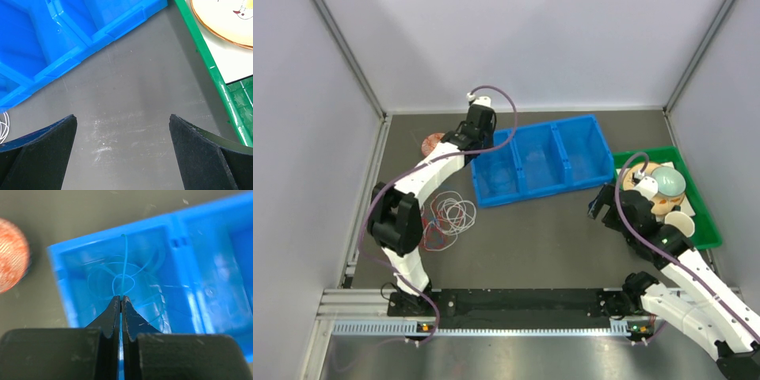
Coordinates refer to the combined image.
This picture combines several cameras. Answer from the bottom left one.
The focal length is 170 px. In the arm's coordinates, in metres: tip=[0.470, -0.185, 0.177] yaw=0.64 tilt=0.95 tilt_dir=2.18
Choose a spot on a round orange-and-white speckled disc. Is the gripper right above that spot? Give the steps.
Round orange-and-white speckled disc: at (2, 255)
Spot straight below the gripper: (118, 296)
Error right in the picture ≈ -0.202 m
Error up in the picture ≈ 0.070 m
Picture right, in the arm's axes = (cos(yaw), sin(yaw)) = (cos(0.64), sin(0.64)) = (0.802, 0.597)
Picture up, in the arm's axes = (-sin(yaw), cos(yaw)) = (-0.597, 0.802)
Move = error right × picture right + error up × picture up = -0.202 × (0.802, 0.597) + 0.070 × (-0.597, 0.802) = (-0.204, -0.064) m
Target = tip + move = (0.470, -0.185) + (-0.204, -0.064) = (0.266, -0.249) m
Distance to move = √((-0.204)² + (-0.064)²) = 0.214 m
Lined up (within 0.02 m)? 0.214 ≥ 0.02, so no
